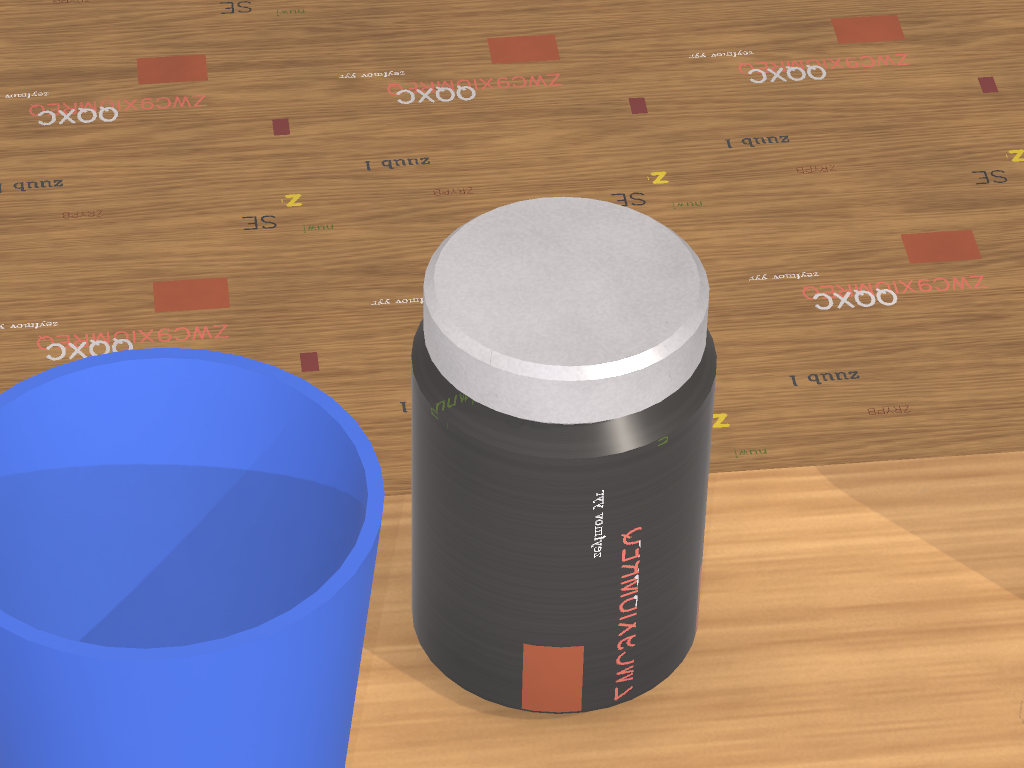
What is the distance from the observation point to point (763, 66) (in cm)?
223.3

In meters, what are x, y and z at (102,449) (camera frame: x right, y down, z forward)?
(-0.078, 0.012, 0.678)

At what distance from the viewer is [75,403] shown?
670 mm

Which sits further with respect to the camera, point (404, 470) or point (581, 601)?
point (404, 470)

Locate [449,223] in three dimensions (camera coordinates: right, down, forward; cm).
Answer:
(-3.7, -9.5, 210.9)

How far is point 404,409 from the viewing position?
78.11 inches

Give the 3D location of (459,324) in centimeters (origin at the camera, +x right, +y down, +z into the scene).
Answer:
(-1.0, -1.2, 69.3)

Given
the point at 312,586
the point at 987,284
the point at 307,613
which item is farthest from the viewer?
the point at 987,284

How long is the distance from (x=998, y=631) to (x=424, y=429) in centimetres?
14.2

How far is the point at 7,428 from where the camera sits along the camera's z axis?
0.661 metres

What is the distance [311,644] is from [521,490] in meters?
0.087

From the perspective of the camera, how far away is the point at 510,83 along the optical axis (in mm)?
2215

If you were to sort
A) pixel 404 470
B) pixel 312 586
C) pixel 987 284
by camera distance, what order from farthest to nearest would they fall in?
pixel 987 284 > pixel 404 470 > pixel 312 586

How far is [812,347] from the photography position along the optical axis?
2.030 meters

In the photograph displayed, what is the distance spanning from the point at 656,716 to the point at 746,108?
1475 mm

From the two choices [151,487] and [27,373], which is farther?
[27,373]

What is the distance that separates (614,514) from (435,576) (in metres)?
0.048

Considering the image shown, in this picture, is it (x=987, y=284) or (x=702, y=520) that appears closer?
(x=702, y=520)

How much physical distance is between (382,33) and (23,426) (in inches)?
63.20

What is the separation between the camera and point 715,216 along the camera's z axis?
211.9cm

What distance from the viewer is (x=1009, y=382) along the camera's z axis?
2.010 metres

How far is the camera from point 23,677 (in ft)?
2.044

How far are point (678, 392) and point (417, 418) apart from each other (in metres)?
0.054
